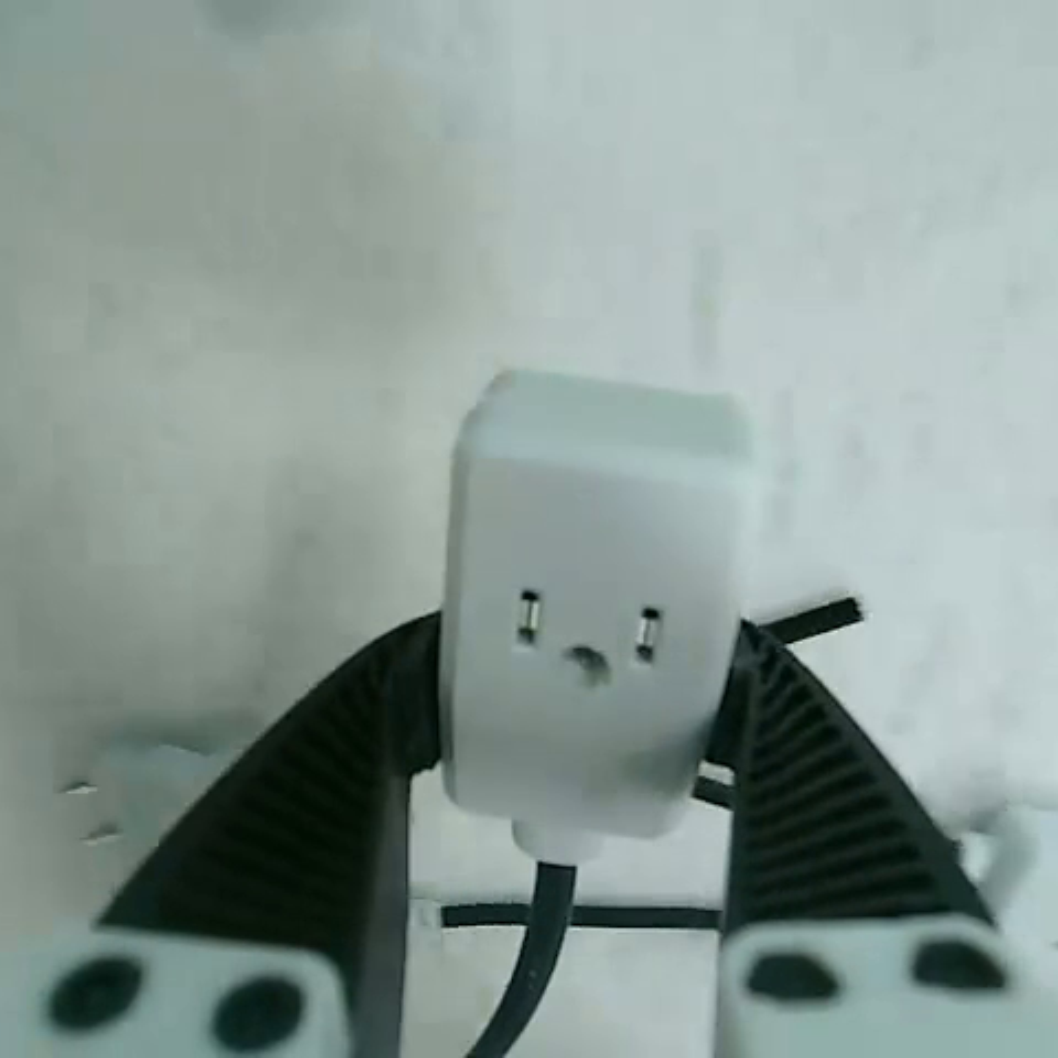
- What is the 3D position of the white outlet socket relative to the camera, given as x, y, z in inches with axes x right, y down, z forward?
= 0.1, 0.4, 4.4
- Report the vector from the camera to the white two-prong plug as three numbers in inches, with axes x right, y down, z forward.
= -4.1, 2.5, 9.2
